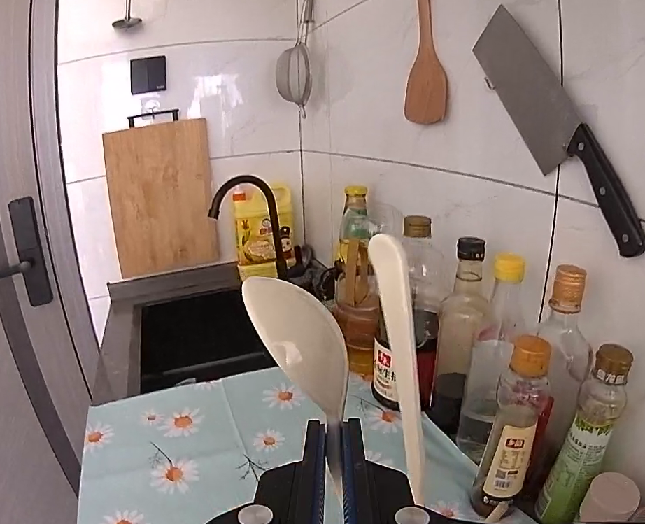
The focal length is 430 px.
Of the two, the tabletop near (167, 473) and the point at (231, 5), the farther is the point at (231, 5).
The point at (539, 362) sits 32.0 centimetres from the camera.
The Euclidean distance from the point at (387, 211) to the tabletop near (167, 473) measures 52.8 centimetres.
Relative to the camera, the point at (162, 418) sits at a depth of 56.1 centimetres.
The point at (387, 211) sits 72.8 centimetres from the camera.
